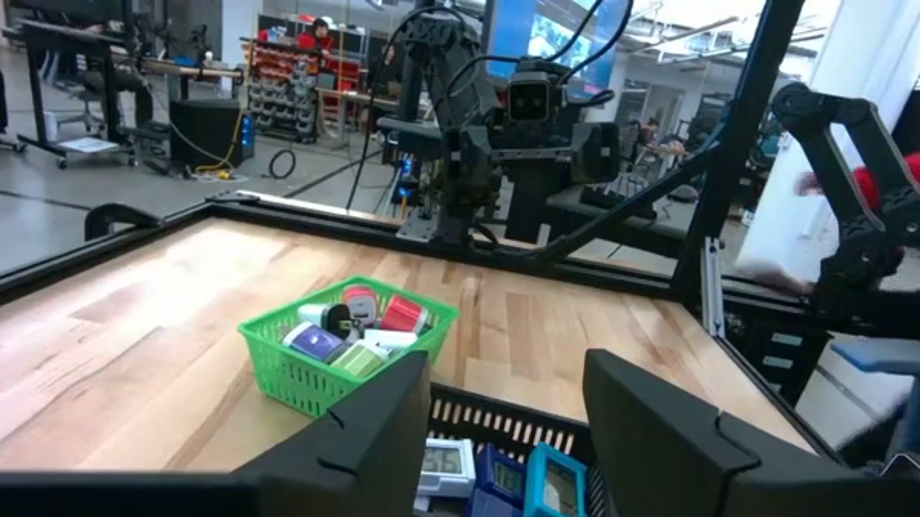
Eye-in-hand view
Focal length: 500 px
Q: Compute the x-y correction (end-effector frame, no approach) needed to point the gripper at the green basket at x=299, y=381.
(A) left: 126 millimetres, up: 128 millimetres
(B) left: 126 millimetres, down: 128 millimetres
(C) right: 126 millimetres, down: 128 millimetres
(D) right: 126 millimetres, up: 128 millimetres
A: (B) left: 126 millimetres, down: 128 millimetres
Q: Determine the lateral and vertical displacement of the end effector required to align it with the black basket at x=473, y=416 in the gripper frame.
(A) left: 6 millimetres, up: 143 millimetres
(B) left: 6 millimetres, down: 143 millimetres
A: (B) left: 6 millimetres, down: 143 millimetres
Q: How far in front of the end effector tip, along its axis, is the green basket at x=299, y=381?
(A) 203 millimetres
(B) 291 millimetres
(C) 98 millimetres
(D) 141 millimetres
A: (A) 203 millimetres
Q: From the fingertips, how far forward (along the gripper axis) is the black basket at x=473, y=416?
(A) 321 millimetres
(B) 106 millimetres
(C) 61 millimetres
(D) 184 millimetres
A: (D) 184 millimetres
